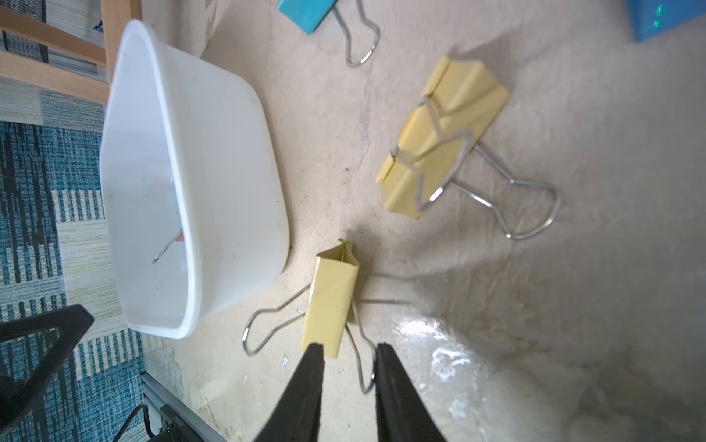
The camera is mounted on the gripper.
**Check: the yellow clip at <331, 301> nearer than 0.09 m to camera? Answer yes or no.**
No

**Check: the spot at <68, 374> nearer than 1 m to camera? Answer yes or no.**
Yes

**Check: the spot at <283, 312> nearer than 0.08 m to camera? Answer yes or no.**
No

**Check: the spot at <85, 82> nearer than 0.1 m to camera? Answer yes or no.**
No

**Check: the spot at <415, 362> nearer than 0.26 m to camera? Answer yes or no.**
Yes

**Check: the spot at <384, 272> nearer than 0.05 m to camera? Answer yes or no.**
No

